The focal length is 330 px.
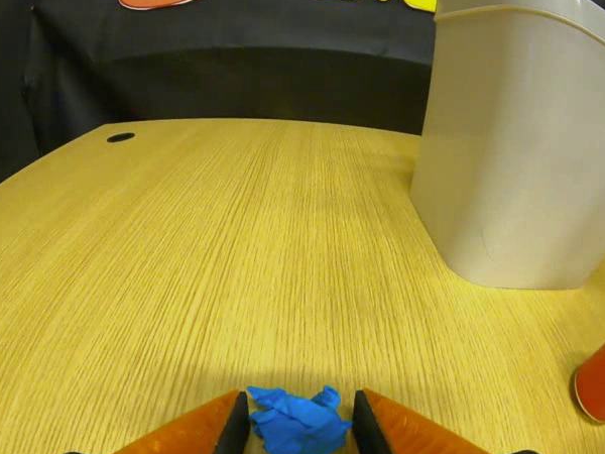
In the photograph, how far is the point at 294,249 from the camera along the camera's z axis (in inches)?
9.75

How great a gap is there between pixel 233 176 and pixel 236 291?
0.633 ft

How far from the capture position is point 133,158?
0.399 metres

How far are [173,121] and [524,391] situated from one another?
68.8cm

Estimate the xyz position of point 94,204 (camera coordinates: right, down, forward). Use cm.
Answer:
(-21.8, -3.5, 28.9)

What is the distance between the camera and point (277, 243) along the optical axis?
0.829 ft

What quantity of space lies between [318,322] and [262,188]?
192mm

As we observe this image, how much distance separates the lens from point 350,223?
289 millimetres

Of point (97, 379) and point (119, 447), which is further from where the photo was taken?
point (97, 379)

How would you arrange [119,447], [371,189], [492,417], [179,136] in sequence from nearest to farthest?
[119,447] → [492,417] → [371,189] → [179,136]

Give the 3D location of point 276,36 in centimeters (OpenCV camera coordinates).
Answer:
(-5.3, -45.1, 55.8)

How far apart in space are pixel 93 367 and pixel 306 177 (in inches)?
11.96

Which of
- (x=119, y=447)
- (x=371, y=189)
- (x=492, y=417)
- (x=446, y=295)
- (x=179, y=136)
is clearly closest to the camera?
(x=119, y=447)

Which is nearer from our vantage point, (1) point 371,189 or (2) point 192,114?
(1) point 371,189

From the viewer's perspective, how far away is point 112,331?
6.44 inches

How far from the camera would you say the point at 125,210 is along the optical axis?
0.926ft

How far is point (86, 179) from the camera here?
34.2cm

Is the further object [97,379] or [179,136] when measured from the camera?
[179,136]

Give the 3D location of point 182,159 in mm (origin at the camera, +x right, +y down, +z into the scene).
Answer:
(-157, -104, 396)

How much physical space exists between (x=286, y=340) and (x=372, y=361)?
52 millimetres

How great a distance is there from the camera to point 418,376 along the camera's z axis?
0.155 metres

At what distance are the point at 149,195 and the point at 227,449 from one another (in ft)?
0.946

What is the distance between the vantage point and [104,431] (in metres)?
0.106
